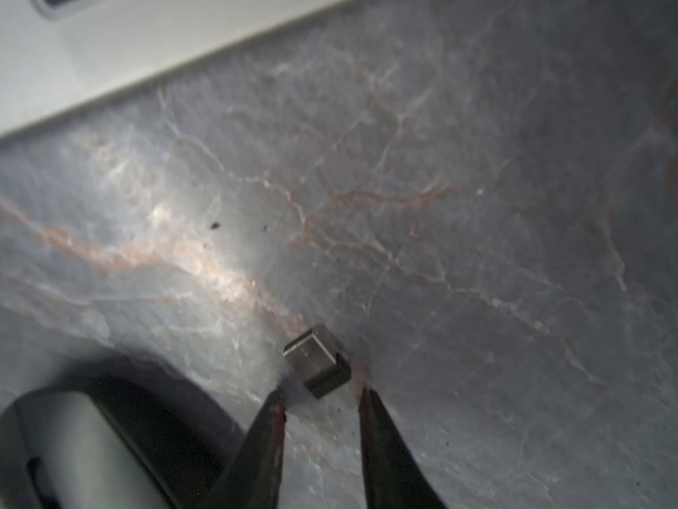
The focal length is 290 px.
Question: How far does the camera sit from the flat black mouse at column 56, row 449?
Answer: About 8.2 cm.

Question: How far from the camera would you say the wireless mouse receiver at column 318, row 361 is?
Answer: Looks like 9.1 cm.

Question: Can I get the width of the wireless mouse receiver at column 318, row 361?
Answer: Just about 1.7 cm.

